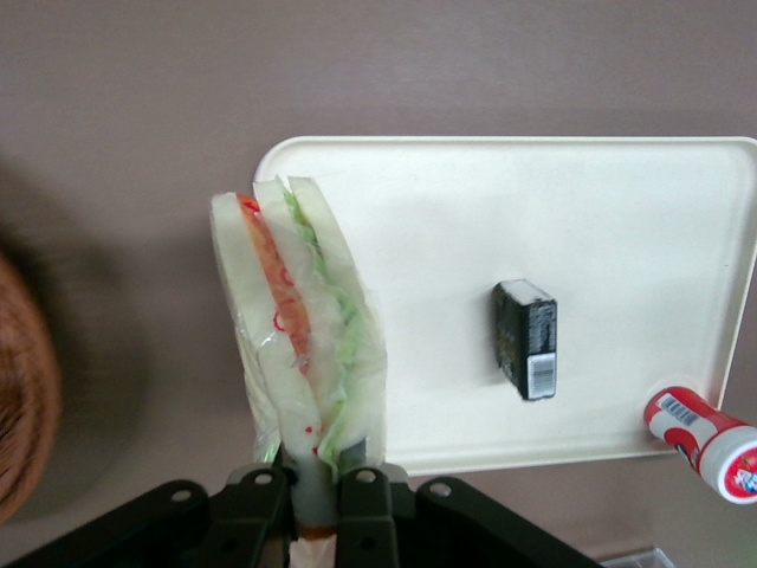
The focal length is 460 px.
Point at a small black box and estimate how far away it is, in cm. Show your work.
Pixel: (525, 336)
Edge pixels: (523, 279), (523, 399)
Apparent size = 399 - 279 = 120 px
Physical size ~ 8.6 cm
Depth = focal length * physical size / apparent size = 460 * 8.6 / 120 = 33.0 cm
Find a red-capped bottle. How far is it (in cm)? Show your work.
Pixel: (710, 444)
Edge pixels: (690, 464), (733, 418)
Apparent size = sqrt((733 - 690)**2 + (464 - 418)**2) = 63 px
Physical size ~ 4.7 cm
Depth = focal length * physical size / apparent size = 460 * 4.7 / 63 = 34.3 cm
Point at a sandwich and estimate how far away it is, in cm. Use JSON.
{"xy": [303, 327], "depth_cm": 17.1}
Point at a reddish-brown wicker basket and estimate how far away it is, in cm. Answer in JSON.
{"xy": [23, 392], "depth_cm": 27.9}
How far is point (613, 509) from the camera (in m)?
0.429
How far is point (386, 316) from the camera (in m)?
0.347
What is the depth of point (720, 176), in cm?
34.6
